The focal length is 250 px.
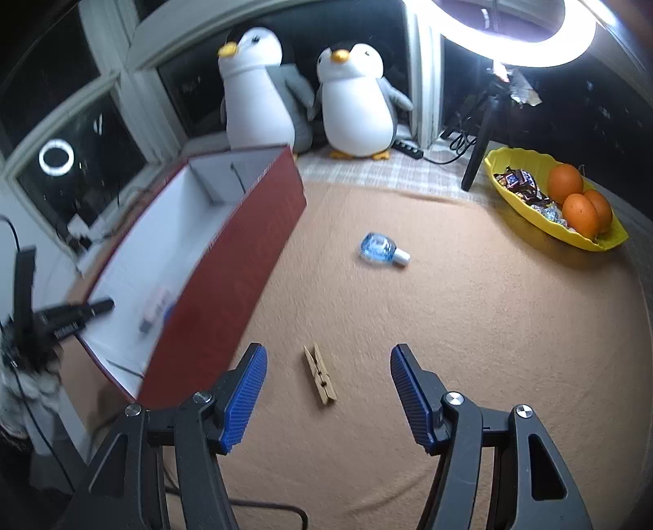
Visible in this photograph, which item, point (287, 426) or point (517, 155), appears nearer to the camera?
point (287, 426)

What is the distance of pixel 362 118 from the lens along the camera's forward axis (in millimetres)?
329

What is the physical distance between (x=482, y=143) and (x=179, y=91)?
0.74 m

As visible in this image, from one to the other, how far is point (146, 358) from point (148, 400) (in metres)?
0.16

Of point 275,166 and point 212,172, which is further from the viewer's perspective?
point 212,172

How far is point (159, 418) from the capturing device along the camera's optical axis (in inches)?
2.52

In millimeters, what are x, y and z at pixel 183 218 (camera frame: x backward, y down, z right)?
(-348, -105, -232)

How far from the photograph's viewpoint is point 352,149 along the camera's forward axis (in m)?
0.38

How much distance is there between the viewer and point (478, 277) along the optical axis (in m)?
0.25

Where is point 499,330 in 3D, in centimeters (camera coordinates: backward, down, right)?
(-21.4, 4.8, 17.8)

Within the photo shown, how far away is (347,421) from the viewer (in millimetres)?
198

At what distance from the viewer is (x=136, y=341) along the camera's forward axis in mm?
273

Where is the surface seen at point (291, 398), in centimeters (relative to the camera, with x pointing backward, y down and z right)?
(-21.7, 10.7, -3.4)

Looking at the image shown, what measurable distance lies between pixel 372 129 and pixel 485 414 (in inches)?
15.87

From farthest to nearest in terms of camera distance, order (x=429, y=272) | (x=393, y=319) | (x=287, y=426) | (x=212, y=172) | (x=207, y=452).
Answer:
1. (x=212, y=172)
2. (x=429, y=272)
3. (x=393, y=319)
4. (x=287, y=426)
5. (x=207, y=452)

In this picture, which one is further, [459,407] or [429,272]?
[429,272]

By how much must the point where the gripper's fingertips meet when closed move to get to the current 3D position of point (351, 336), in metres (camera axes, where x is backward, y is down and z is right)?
(-0.112, 0.015, 0.021)

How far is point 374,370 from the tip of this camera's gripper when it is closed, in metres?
0.11

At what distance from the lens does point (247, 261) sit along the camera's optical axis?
24.3 cm

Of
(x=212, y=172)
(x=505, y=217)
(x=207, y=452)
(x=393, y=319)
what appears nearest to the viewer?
(x=207, y=452)

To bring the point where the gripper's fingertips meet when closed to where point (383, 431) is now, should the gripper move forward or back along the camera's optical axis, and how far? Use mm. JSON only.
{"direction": "forward", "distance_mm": 59}

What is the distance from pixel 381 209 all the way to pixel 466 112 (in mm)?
233

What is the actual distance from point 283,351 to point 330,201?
0.22 meters

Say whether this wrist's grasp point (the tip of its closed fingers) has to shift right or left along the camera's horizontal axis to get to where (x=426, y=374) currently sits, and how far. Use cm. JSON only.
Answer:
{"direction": "right", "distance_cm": 3.6}

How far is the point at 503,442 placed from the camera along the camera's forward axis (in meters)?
0.06

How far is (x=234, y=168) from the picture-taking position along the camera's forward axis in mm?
322

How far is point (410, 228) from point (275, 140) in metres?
0.28
